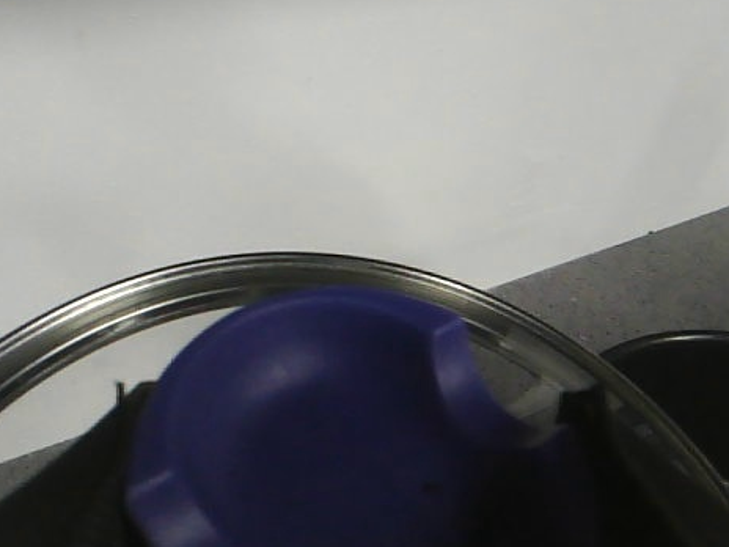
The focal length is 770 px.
Query: Can you tell how far pixel (473, 142) is from the camera?
Result: The camera is 46.4 centimetres from pixel (473, 142).
Query: Depth of pixel (530, 448) from the viewer?
Result: Around 9.8 centimetres.
Query: which is deeper pixel (62, 21) or pixel (187, 442)
Result: Pixel (62, 21), by depth.
Query: Depth reading at pixel (286, 307)?
Result: Somewhere near 10.8 centimetres.
Query: What is the direct line distance between pixel (311, 458) and pixel (473, 142)?
Result: I get 38.5 centimetres.
